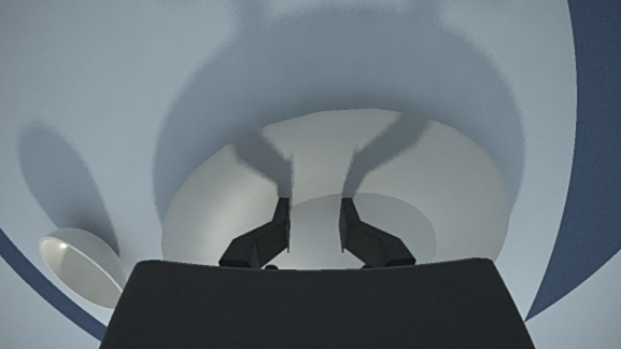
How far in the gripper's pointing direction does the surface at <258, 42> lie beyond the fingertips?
Roughly 0.9 centimeters ahead of the tips.
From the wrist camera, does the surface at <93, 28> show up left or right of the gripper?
Left, that's it.
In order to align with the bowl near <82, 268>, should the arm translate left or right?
Left for the bowl near <82, 268>.
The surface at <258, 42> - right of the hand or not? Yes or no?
No.
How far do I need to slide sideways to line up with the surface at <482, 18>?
My estimate is 7.8 centimeters right.
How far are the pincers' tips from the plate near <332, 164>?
The plate near <332, 164> is 3.1 centimeters away.
